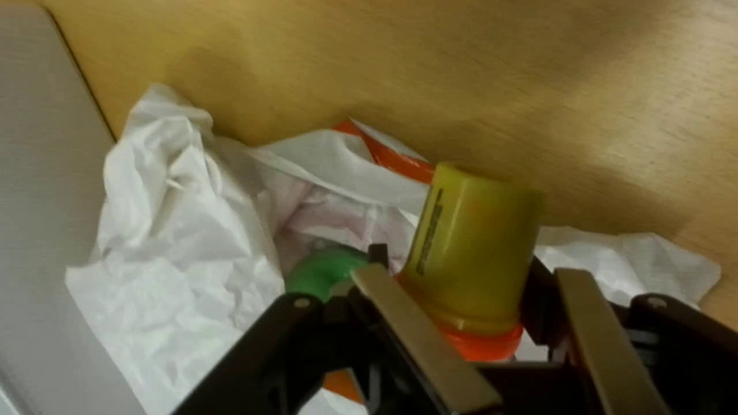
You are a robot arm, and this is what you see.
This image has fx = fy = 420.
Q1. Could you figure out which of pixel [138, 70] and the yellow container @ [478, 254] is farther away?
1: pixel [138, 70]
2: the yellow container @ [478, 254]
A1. 1

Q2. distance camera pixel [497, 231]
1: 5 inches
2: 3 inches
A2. 1

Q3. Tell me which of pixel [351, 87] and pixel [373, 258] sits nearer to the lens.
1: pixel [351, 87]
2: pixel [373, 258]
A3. 2

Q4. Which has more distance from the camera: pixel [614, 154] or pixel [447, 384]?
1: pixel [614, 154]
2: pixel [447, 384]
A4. 1

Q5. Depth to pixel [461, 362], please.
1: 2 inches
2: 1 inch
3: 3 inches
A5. 3

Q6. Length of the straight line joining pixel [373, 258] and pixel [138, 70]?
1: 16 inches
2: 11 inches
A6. 2

